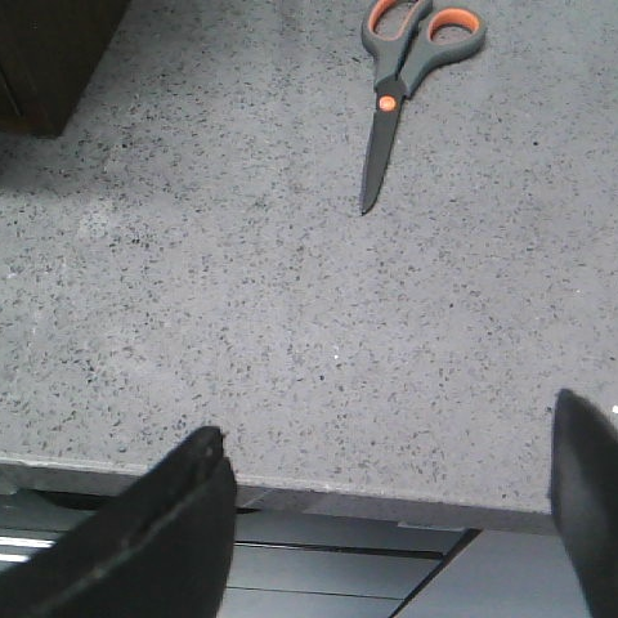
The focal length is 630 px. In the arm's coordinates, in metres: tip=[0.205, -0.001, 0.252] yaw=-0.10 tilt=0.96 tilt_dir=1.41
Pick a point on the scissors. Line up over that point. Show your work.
Scissors: pixel (408, 54)
Where the gripper would land: (365, 602)
Gap right in the picture: about 0.024 m
Gap up in the picture: about 0.316 m
Picture right, in the arm's axes = (cos(yaw), sin(yaw)) = (cos(-0.10), sin(-0.10)) = (0.995, -0.100)
Picture up, in the arm's axes = (-sin(yaw), cos(yaw)) = (0.100, 0.995)
Move = gap right * picture right + gap up * picture up = 0.024 * (0.995, -0.100) + 0.316 * (0.100, 0.995) = (0.055, 0.312) m
Target = tip + move = (0.205, -0.001) + (0.055, 0.312) = (0.260, 0.311) m
Length of the move = sqrt(0.055^2 + 0.312^2) = 0.317 m
Lined up before moving (within 0.02 m)? 0.317 >= 0.02, so no
